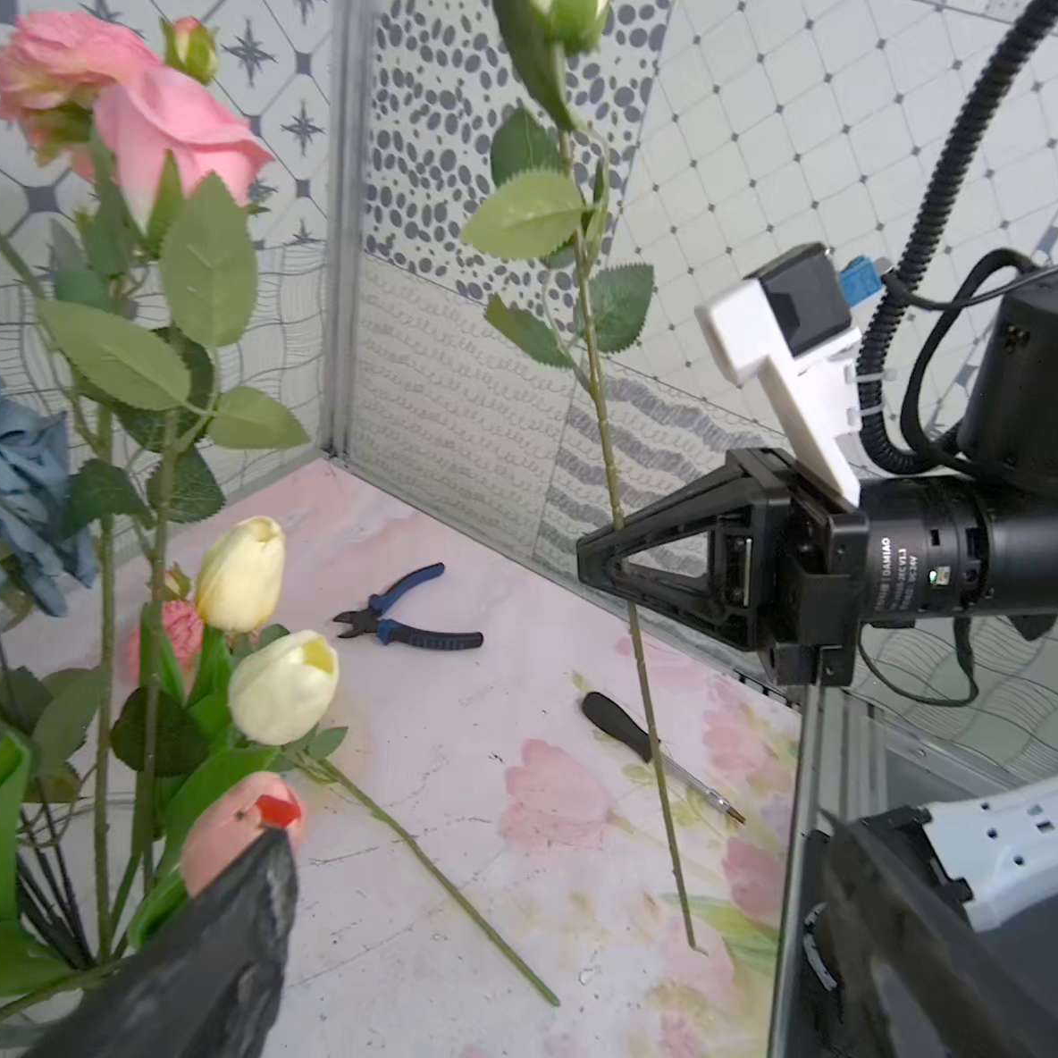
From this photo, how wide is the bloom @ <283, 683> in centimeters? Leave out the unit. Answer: 4.4
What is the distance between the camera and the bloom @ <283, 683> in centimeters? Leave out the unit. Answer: 22.2
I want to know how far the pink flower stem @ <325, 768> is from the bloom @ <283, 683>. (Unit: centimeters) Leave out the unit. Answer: 31.7
